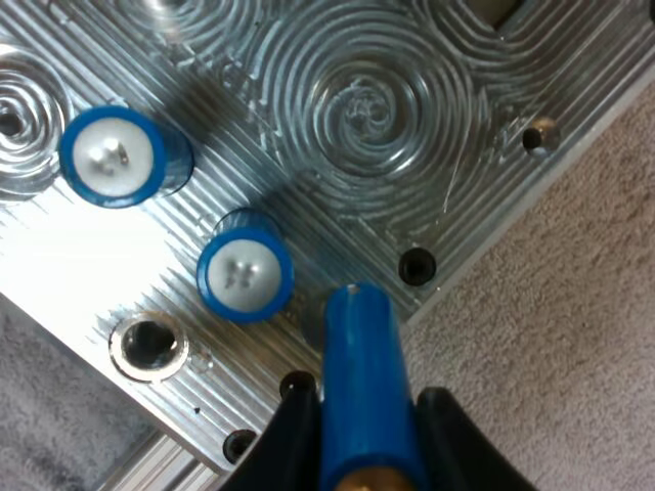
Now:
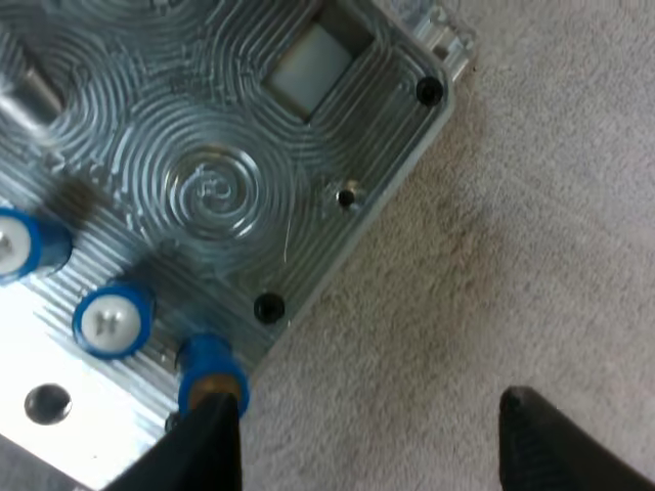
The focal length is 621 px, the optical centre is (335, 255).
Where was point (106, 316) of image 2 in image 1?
[240, 265]
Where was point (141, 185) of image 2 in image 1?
[284, 97]
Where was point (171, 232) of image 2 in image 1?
[311, 160]
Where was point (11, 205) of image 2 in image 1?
[126, 104]
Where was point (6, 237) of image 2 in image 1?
[122, 147]
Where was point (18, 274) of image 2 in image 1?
[136, 198]
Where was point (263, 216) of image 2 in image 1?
[425, 151]
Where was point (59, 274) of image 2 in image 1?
[177, 196]
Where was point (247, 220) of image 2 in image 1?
[404, 154]
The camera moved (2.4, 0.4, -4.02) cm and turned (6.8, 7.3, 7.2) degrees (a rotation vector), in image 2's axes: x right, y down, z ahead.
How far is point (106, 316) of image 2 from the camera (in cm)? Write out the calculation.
In image 1: (240, 265)
Lens distortion: small
Without the rotation = (240, 265) rotated by (-6.8, -7.3, -7.2) degrees = (162, 358)
Disparity in x = 162 - 106 = 56 px
Pixels from centre = 162 - 335 = -173 px
Depth = (focal length × move right - pixels from centre × move ahead) / disparity = (621 × 2.4 - (-173) × (-4.02)) / 56 = (1490.4 - 695.46) / 56 = 794.94 / 56 = 14.2 cm
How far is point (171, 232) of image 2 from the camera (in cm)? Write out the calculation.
In image 1: (311, 160)
Lens distortion: small
Without the rotation = (311, 160) rotated by (-6.8, -7.3, -7.2) degrees = (225, 242)
Disparity in x = 225 - 171 = 54 px
Pixels from centre = 225 - 335 = -110 px
Depth = (focal length × move right - pixels from centre × move ahead) / disparity = (621 × 2.4 - (-110) × (-4.02)) / 54 = (1490.4 - 442.2) / 54 = 1048.2 / 54 = 19.4 cm
